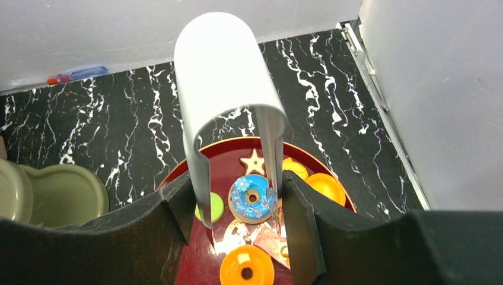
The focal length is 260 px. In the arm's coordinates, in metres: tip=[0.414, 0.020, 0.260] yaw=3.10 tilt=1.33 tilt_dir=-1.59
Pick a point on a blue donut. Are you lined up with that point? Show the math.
Blue donut: pixel (252, 210)
Going straight down, the gripper lands at: (238, 175)
Gap right in the image ≈ -0.008 m (measured in the arm's xy plane; from this camera angle, the point appears right of the landing spot)
Gap up in the image ≈ 0.025 m (measured in the arm's xy plane; from this camera angle, the point appears below the landing spot)
Image right, in the arm's axes = (cos(yaw), sin(yaw)) = (cos(3.10), sin(3.10)) = (-0.999, 0.042)
Image up, in the arm's axes = (-sin(yaw), cos(yaw)) = (-0.042, -0.999)
Move = gap right · image right + gap up · image up = -0.008 · (-0.999, 0.042) + 0.025 · (-0.042, -0.999) = (0.007, -0.025) m
New position = tip + move = (0.414, 0.020) + (0.007, -0.025) = (0.421, -0.005) m
Distance to move = √(0.007² + (-0.025)²) = 0.026 m
Lined up (within 0.02 m)? 0.026 ≥ 0.02, so no
